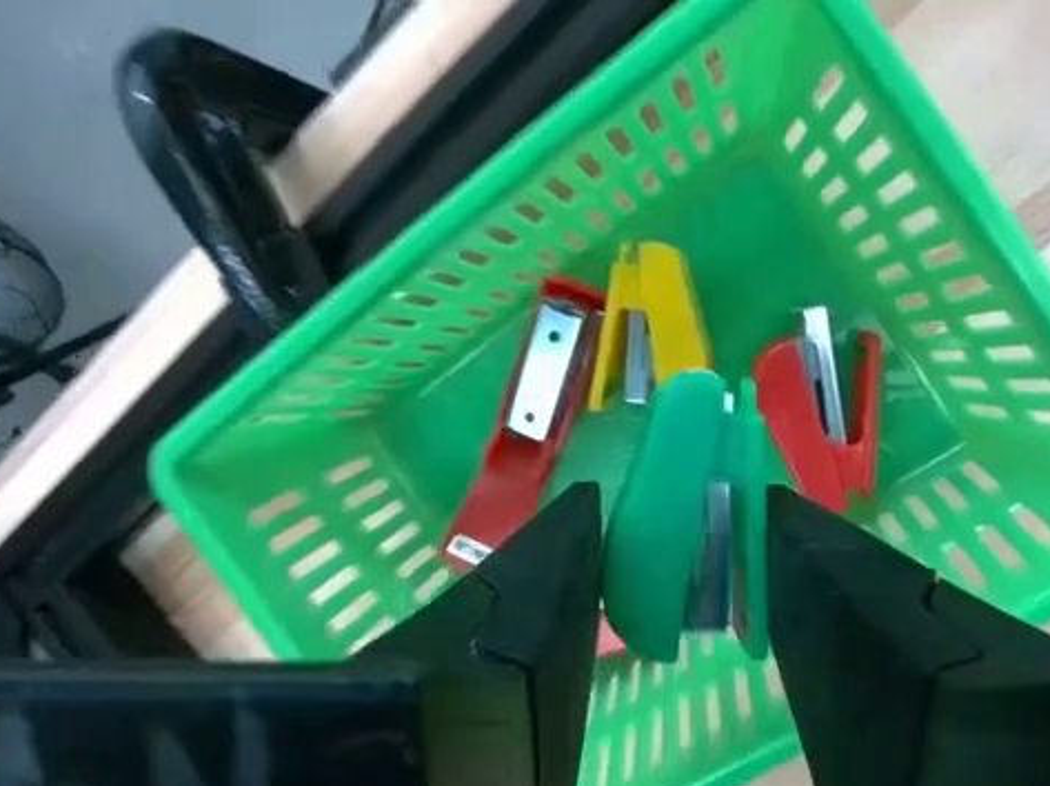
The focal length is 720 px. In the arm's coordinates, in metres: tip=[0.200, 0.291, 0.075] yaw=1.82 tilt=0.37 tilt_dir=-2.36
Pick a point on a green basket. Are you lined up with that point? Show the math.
Green basket: at (753, 145)
Where the gripper would land: (679, 532)
Error right in the picture ≈ 0.010 m
Error up in the picture ≈ 0.076 m
Picture right, in the arm's axes = (cos(yaw), sin(yaw)) = (cos(1.82), sin(1.82)) = (-0.247, 0.969)
Picture up, in the arm's axes = (-sin(yaw), cos(yaw)) = (-0.969, -0.247)
Move = error right × picture right + error up × picture up = 0.010 × (-0.247, 0.969) + 0.076 × (-0.969, -0.247) = (-0.076, -0.009) m
Goal = tip + move = (0.200, 0.291) + (-0.076, -0.009) = (0.124, 0.282) m
Distance to move = √((-0.076)² + (-0.009)²) = 0.077 m
Lined up (within 0.02 m)? 0.077 ≥ 0.02, so no
